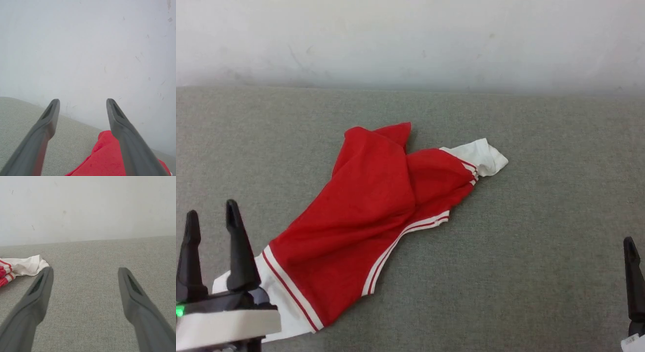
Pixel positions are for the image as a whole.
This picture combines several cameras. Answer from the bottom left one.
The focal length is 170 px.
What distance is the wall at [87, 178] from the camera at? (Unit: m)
0.439

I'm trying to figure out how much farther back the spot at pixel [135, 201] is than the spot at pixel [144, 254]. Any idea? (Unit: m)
0.104

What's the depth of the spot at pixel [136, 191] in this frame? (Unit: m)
0.449

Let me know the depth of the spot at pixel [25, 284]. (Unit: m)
0.324

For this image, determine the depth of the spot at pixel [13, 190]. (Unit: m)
0.482

